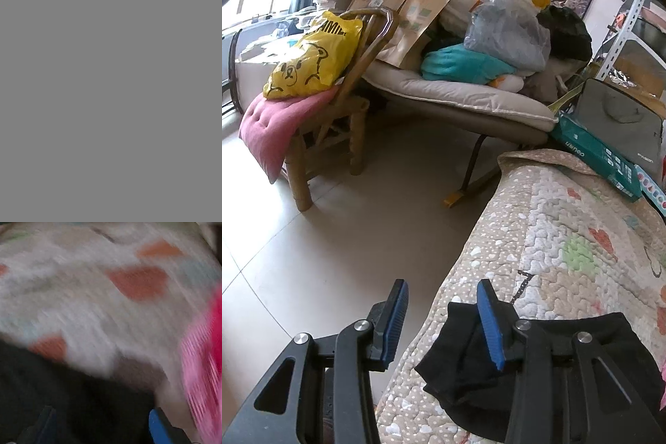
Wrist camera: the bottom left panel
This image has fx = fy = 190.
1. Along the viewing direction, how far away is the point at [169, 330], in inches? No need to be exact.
approx. 10 inches
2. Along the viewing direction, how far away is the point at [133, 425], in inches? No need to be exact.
approx. 7 inches
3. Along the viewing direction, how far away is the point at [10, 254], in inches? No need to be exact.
approx. 15 inches
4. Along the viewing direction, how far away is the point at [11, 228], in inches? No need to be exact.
approx. 17 inches
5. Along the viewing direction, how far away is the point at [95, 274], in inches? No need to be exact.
approx. 12 inches
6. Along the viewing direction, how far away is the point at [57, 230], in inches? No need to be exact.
approx. 16 inches
